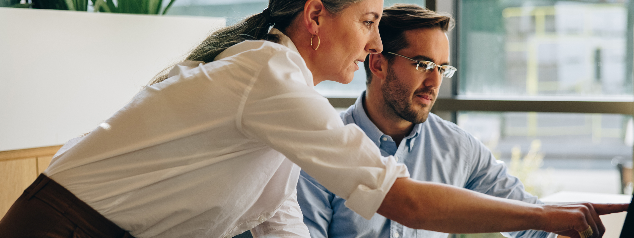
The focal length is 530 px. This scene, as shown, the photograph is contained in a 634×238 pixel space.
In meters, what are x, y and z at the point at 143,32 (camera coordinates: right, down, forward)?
(-0.72, -0.36, 2.25)

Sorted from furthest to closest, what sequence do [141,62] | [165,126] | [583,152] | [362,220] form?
[583,152]
[141,62]
[362,220]
[165,126]

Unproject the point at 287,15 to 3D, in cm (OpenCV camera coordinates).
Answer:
(-6, -23, 117)

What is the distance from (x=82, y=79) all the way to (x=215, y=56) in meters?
1.18

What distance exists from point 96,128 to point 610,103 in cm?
228

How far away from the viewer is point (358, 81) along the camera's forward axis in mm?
3147

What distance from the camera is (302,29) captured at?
1151 millimetres

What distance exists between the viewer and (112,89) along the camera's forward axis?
2163 millimetres

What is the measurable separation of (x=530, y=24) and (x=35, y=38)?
223cm

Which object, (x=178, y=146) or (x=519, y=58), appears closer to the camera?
(x=178, y=146)

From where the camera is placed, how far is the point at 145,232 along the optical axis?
1014mm

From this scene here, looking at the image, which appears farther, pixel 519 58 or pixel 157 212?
pixel 519 58

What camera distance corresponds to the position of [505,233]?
157cm

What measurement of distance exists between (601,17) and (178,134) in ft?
7.72

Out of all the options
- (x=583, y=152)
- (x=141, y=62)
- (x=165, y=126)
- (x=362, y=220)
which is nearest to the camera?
(x=165, y=126)

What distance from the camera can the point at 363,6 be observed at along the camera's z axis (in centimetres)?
111

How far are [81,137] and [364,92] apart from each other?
3.19ft

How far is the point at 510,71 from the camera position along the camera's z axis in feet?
9.04

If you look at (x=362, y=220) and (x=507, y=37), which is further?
(x=507, y=37)

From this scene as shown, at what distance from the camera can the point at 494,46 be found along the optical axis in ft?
9.10

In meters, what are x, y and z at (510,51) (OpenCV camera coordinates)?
(1.01, -0.35, 2.75)

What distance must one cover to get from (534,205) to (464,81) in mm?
2110

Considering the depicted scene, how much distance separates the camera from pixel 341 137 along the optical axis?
0.82 meters
